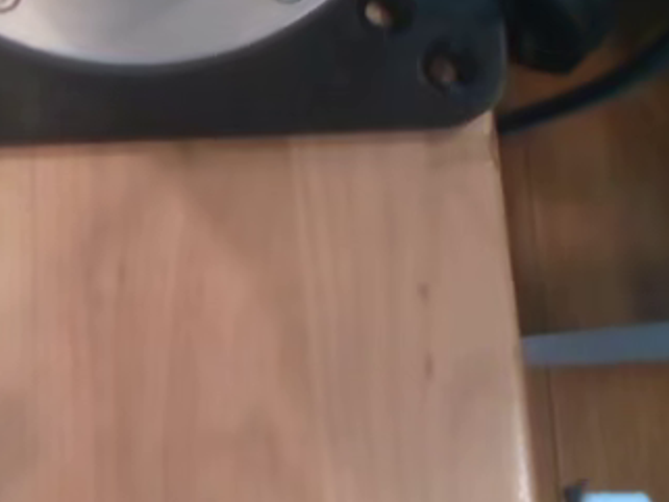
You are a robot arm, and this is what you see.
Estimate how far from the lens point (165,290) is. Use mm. It's 241 mm away.
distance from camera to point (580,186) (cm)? It's roughly 111 cm from the lens.
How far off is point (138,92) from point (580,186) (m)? 0.92 m
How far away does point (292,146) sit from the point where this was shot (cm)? Somewhere near 25 cm.
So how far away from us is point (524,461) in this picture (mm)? Its depth is about 253 mm.
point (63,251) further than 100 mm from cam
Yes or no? Yes.
